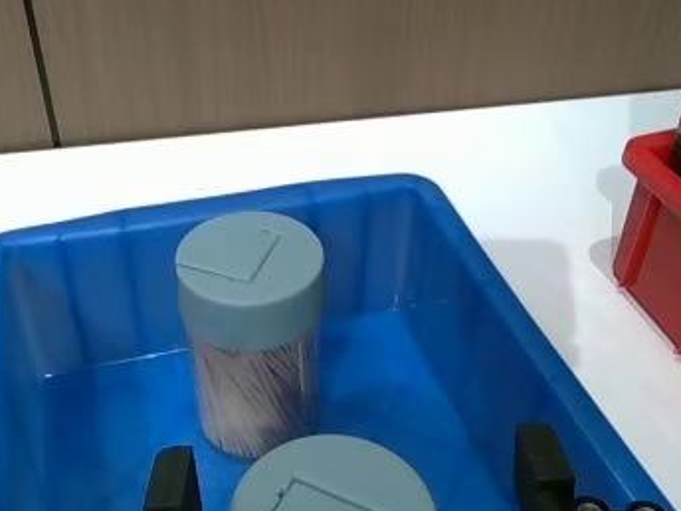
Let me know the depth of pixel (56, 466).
11.1 inches
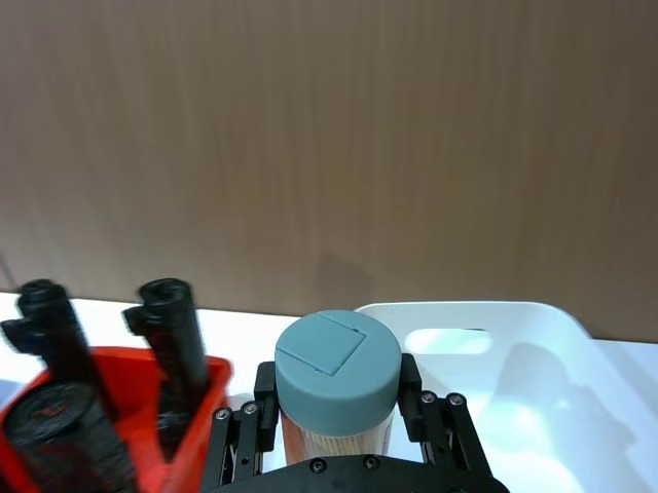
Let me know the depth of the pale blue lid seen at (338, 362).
5.4 inches
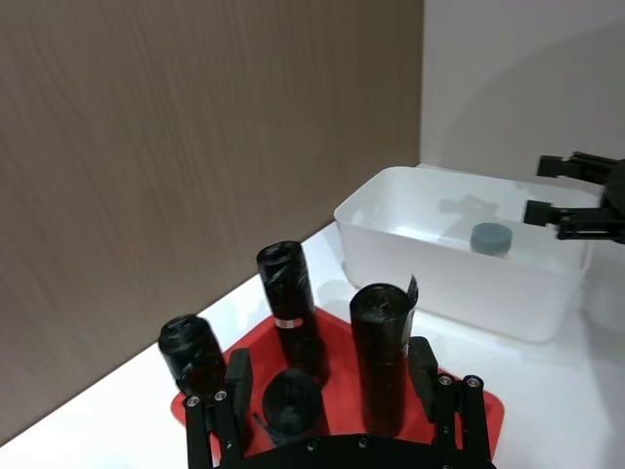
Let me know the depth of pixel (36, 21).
13.3 inches
